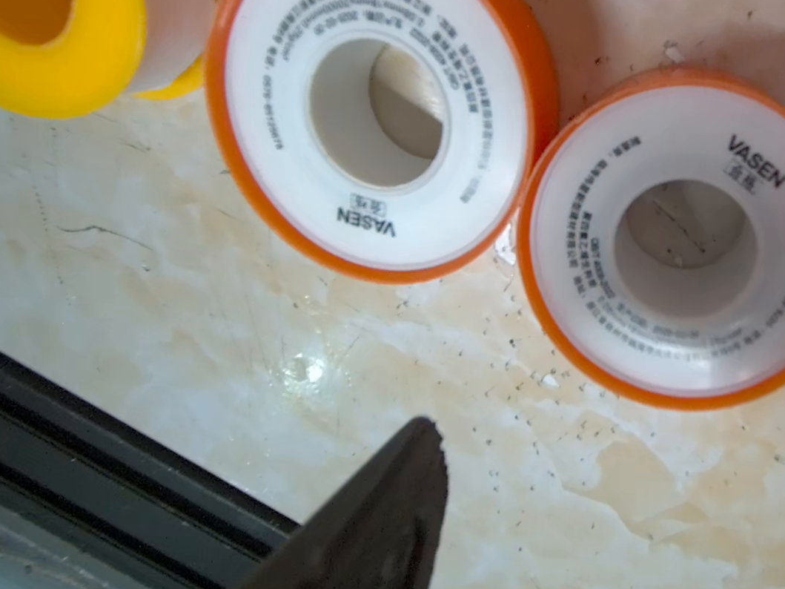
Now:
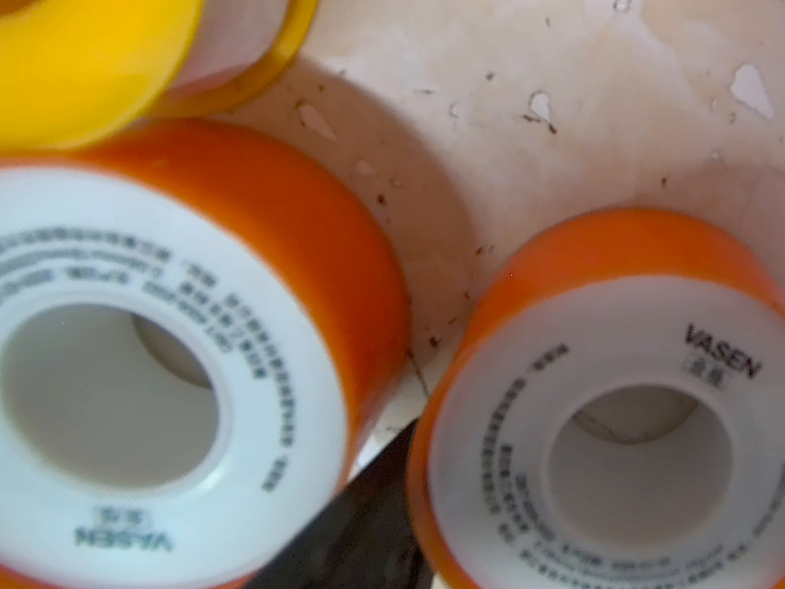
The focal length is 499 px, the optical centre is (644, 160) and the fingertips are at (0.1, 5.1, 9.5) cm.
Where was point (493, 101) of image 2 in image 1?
out of view
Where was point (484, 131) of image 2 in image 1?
out of view
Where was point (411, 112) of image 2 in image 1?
out of view
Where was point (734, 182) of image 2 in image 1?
out of view
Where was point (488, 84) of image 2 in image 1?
out of view
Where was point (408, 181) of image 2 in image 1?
out of view
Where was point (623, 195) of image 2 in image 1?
[715, 23]
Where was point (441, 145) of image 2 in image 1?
out of view
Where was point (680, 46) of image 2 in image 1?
out of view
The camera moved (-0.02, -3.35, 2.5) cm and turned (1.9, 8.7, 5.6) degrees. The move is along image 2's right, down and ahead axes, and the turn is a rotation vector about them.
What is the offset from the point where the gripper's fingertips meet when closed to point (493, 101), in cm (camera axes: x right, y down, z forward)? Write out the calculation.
Match in image 1: out of view, so can't triangulate
Depth by eye ≈ 9.1 cm
Right of the camera = (x − centre x) × depth / focal length = (493 − 644) × 9.1 / 499 = -2.8 cm
Down from the camera = (y − centre y) × depth / focal length = (101 − 160) × 9.1 / 499 = -1.1 cm
Offset = (right, down, depth) − fingertips = (-2.8, -1.1, 9.1) − (0.1, 5.1, 9.5) = (-2.9, -6.2, -0.4) cm
Is that point where the fingertips would close? no
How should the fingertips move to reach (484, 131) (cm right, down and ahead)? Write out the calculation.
Match in image 1: out of view, so can't triangulate
Depth by eye ≈ 9.2 cm
Right of the camera = (x − centre x) × depth / focal length = (484 − 644) × 9.2 / 499 = -2.9 cm
Down from the camera = (y − centre y) × depth / focal length = (131 − 160) × 9.2 / 499 = -0.5 cm
Offset = (right, down, depth) − fingertips = (-2.9, -0.5, 9.2) − (0.1, 5.1, 9.5) = (-3.0, -5.6, -0.3) cm
Is that point where the fingertips would close? no
